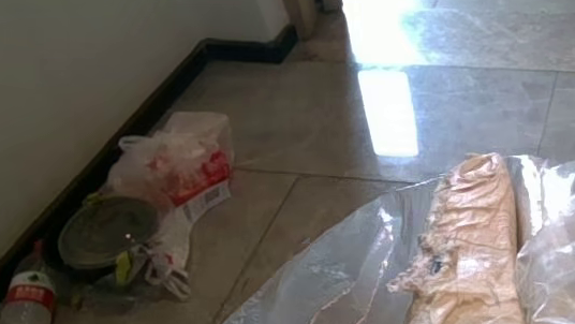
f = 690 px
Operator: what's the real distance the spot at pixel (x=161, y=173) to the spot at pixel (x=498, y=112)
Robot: Roughly 0.60 metres in a straight line.
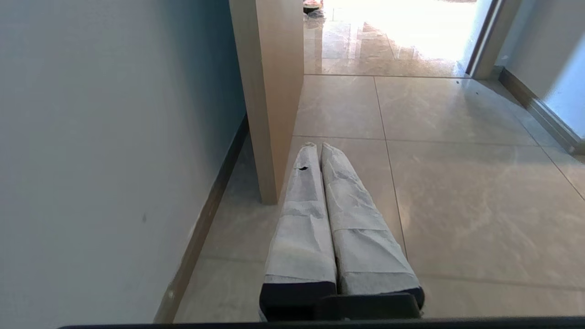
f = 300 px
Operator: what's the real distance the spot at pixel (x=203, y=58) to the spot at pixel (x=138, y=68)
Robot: Roughly 0.32 metres in a straight line.
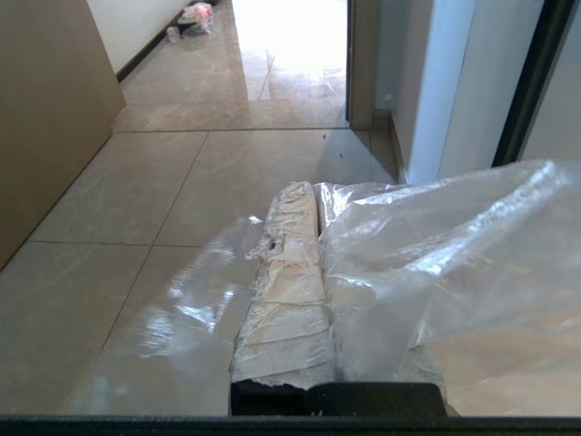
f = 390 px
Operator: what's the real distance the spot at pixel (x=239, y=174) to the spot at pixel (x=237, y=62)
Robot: Roughly 1.00 metres in a straight line.
